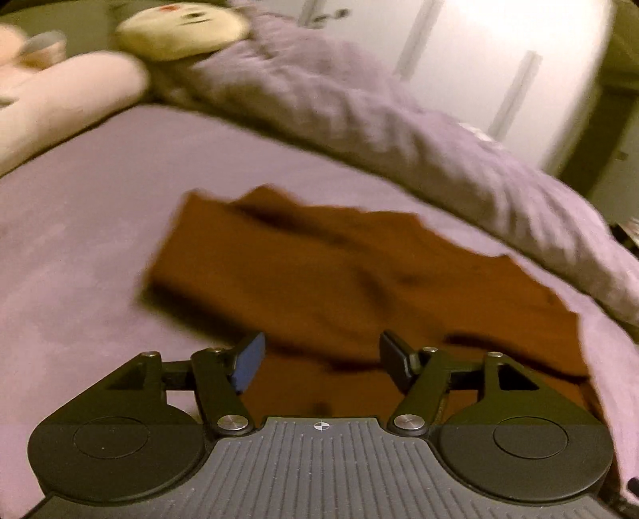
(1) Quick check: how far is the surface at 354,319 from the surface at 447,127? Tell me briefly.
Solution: Roughly 755 mm in a straight line.
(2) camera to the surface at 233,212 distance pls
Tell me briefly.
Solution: Its depth is about 290 mm.
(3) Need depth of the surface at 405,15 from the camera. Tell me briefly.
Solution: I'd estimate 1480 mm.
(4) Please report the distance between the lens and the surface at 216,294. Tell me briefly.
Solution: It's 206 mm away.
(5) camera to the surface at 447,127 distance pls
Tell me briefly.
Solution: Roughly 756 mm from the viewpoint.
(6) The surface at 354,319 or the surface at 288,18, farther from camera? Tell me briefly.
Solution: I'd go with the surface at 288,18.
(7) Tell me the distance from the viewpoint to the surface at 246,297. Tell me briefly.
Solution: 222 mm.
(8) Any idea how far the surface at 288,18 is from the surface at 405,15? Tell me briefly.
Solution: I get 1330 mm.
